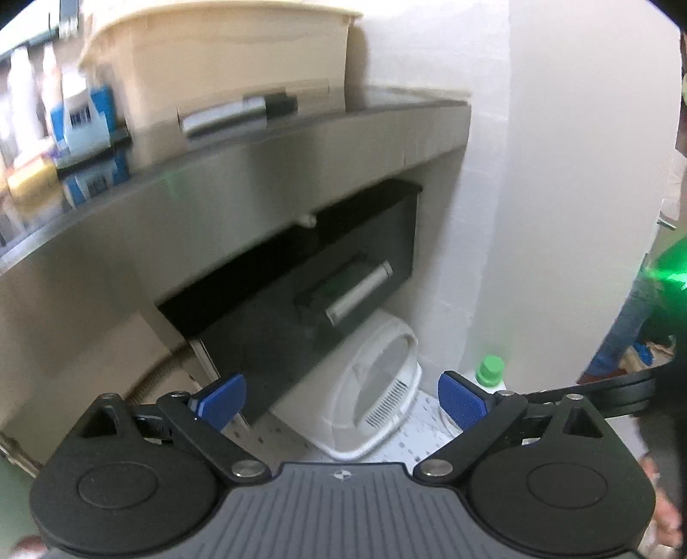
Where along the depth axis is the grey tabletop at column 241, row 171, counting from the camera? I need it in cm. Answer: 16.7 cm
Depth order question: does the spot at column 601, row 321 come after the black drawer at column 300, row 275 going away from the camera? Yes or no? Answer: Yes
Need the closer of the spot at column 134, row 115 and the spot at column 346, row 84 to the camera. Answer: The spot at column 134, row 115
